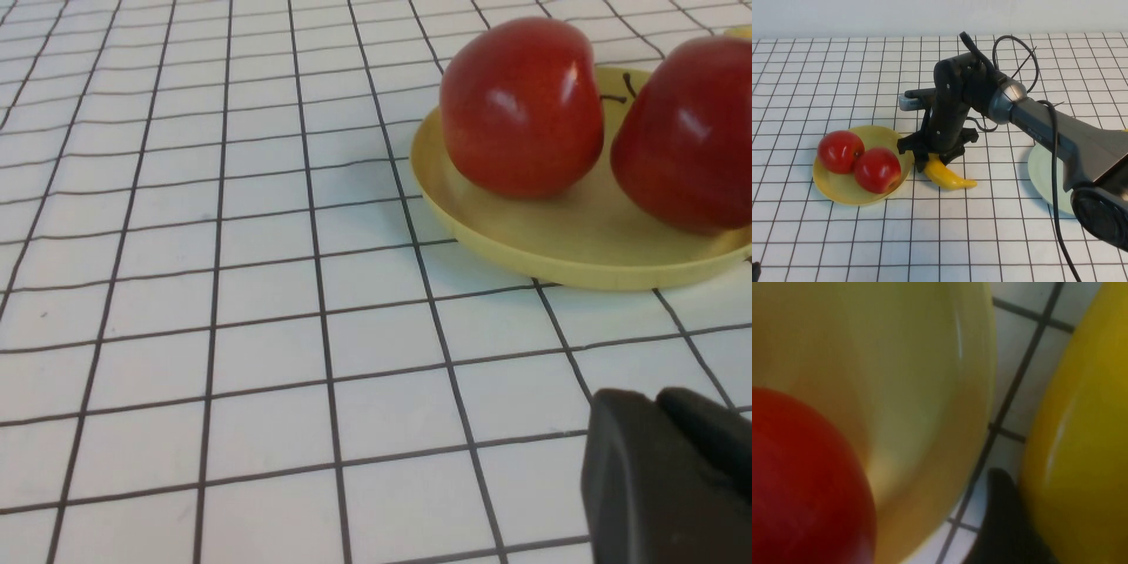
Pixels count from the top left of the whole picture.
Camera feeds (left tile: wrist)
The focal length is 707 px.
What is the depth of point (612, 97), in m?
0.41
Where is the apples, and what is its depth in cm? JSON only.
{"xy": [522, 105], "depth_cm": 30.8}
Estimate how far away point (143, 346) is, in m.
0.30
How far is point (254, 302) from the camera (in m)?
0.32
